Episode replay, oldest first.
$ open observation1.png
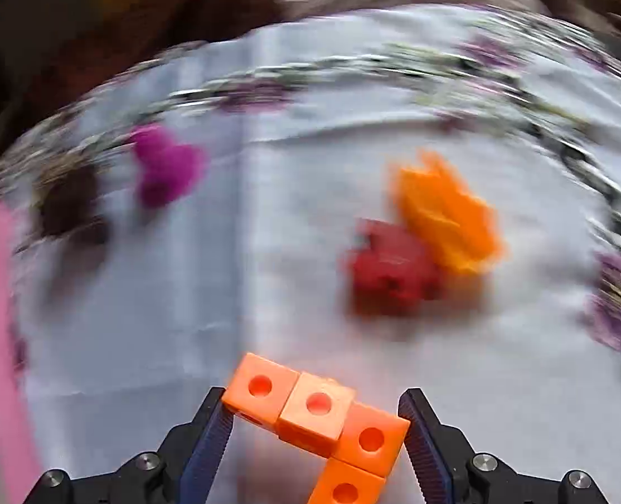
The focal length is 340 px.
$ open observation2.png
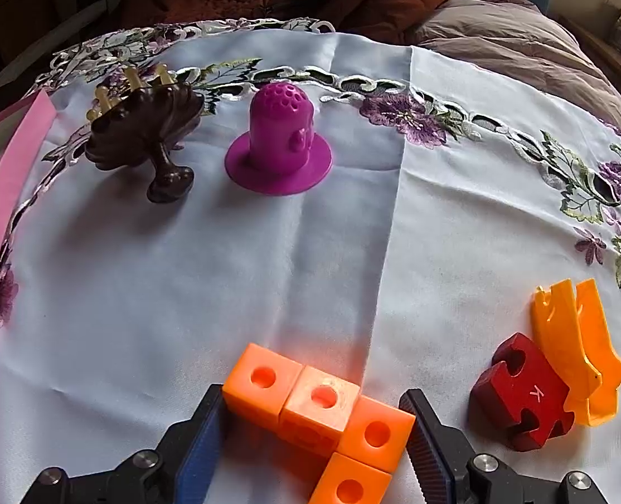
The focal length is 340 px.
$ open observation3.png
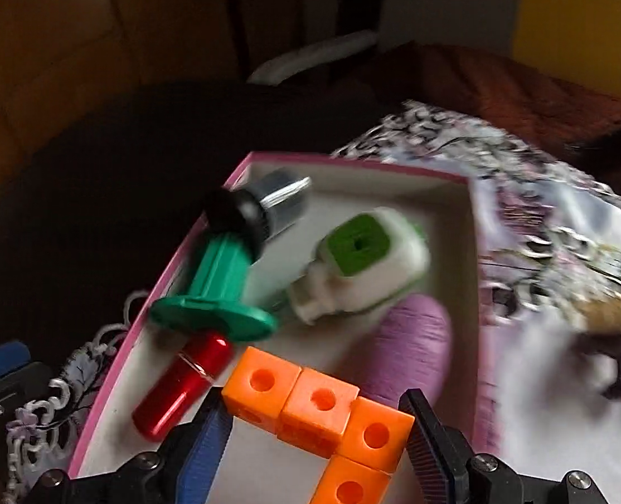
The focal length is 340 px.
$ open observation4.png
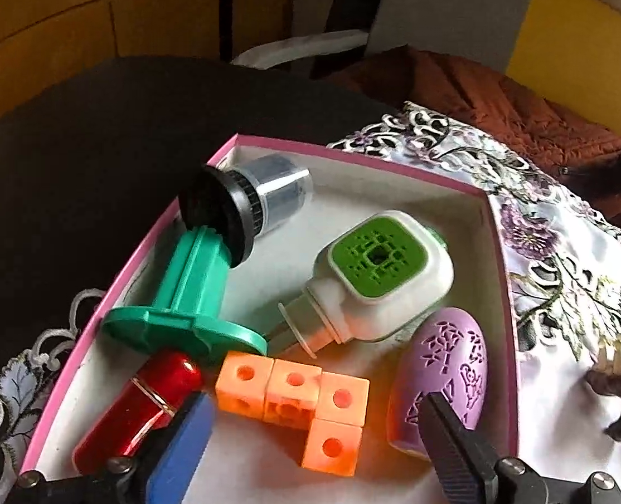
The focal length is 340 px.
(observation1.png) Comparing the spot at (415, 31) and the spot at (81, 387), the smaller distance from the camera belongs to the spot at (81, 387).
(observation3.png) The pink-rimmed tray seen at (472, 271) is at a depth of 7.5 inches.
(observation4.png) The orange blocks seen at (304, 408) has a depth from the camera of 4.7 inches.
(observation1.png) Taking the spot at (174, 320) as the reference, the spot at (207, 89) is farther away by 4.0 inches.
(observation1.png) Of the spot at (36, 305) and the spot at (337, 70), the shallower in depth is the spot at (36, 305).
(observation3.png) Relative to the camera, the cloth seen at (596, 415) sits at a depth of 5.6 inches.
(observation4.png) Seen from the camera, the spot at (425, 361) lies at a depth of 5.2 inches.
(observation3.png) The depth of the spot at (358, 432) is 3.7 inches.
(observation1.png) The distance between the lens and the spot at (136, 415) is 5.6 inches.
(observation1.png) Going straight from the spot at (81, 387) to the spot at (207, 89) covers 9.9 inches.
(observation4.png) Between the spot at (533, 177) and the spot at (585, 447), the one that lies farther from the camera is the spot at (533, 177).
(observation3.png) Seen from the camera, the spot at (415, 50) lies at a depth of 25.7 inches.
